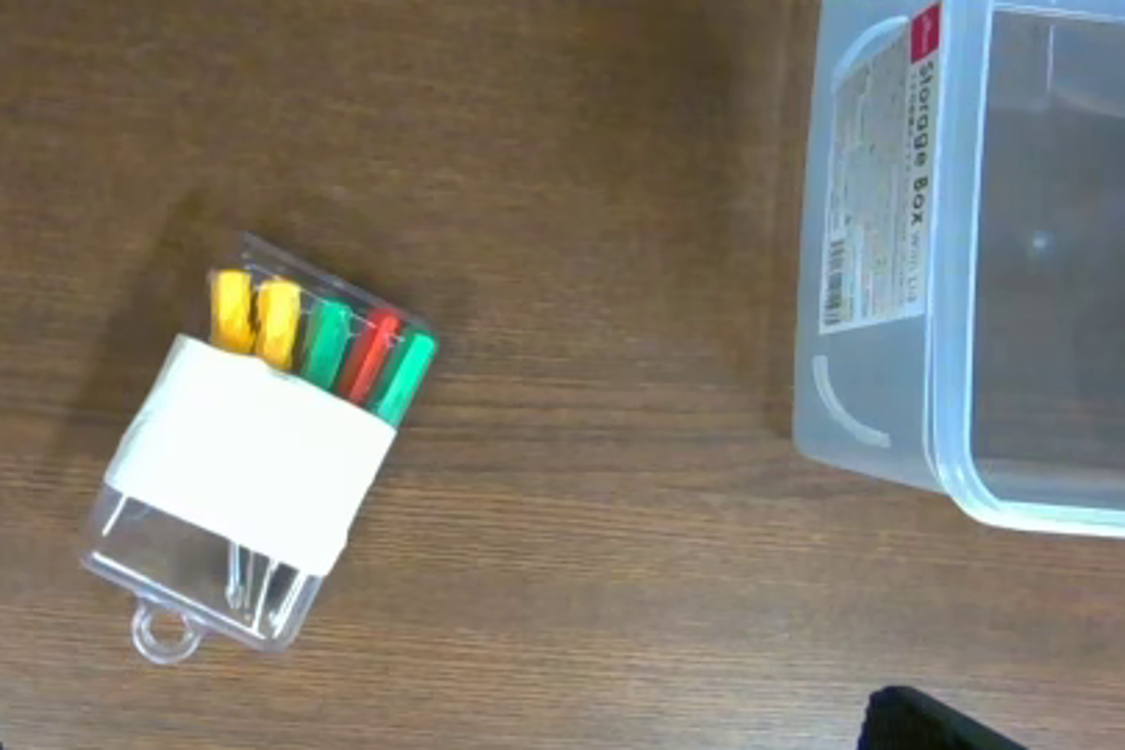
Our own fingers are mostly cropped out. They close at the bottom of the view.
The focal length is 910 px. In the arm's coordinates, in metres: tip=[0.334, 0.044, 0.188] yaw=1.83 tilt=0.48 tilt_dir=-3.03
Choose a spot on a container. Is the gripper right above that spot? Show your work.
Container: pixel (1059, 279)
Where the gripper would land: (383, 535)
Error right in the image ≈ 0.236 m
Error up in the image ≈ 0.091 m
Image right, in the arm's axes = (cos(yaw), sin(yaw)) = (cos(1.83), sin(1.83)) = (-0.256, 0.967)
Image up, in the arm's axes = (-sin(yaw), cos(yaw)) = (-0.967, -0.256)
Move = error right × image right + error up × image up = 0.236 × (-0.256, 0.967) + 0.091 × (-0.967, -0.256) = (-0.148, 0.205) m
Goal = tip + move = (0.334, 0.044) + (-0.148, 0.205) = (0.186, 0.249) m
Length of the move = √((-0.148)² + 0.205²) = 0.253 m
Lined up (within 0.02 m)? 0.253 ≥ 0.02, so no
